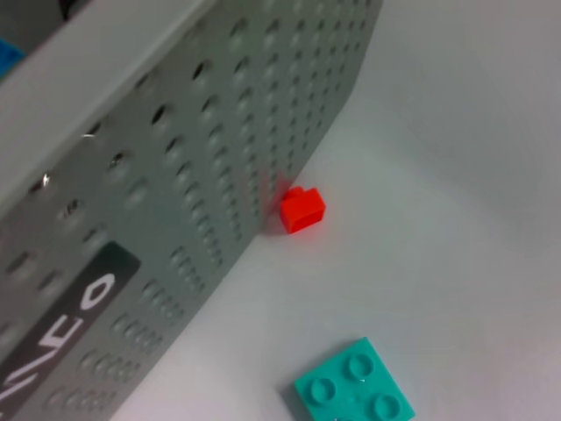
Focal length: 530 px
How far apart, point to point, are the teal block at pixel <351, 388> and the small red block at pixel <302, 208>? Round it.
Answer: about 0.07m
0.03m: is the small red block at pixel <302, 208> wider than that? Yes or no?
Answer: no
